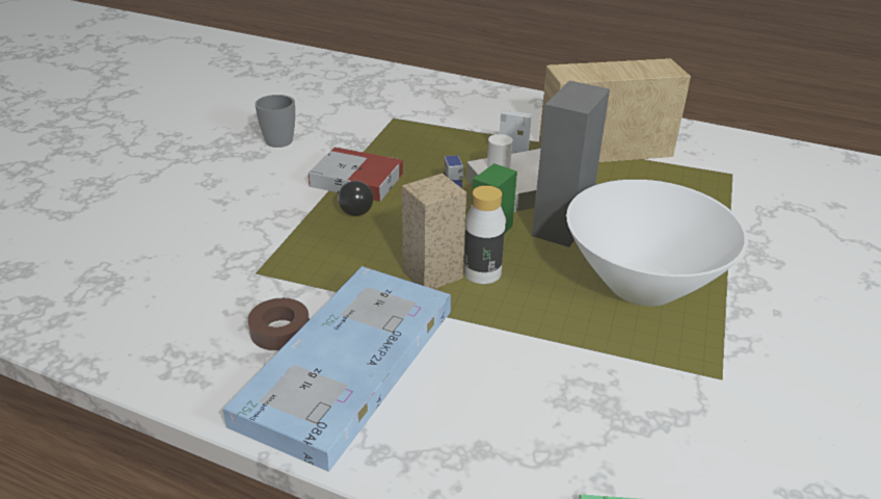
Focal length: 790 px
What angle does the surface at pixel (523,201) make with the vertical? 0 degrees
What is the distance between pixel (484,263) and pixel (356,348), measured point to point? 18.5 cm
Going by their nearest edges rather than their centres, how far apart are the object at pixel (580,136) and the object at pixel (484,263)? 7.5 cm
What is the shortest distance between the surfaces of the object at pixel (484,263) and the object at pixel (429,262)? 0.5 cm
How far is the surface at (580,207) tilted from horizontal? 64 degrees
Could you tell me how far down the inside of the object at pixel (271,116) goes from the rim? 5.6 cm
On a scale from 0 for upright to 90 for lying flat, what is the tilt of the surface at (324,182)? 0 degrees
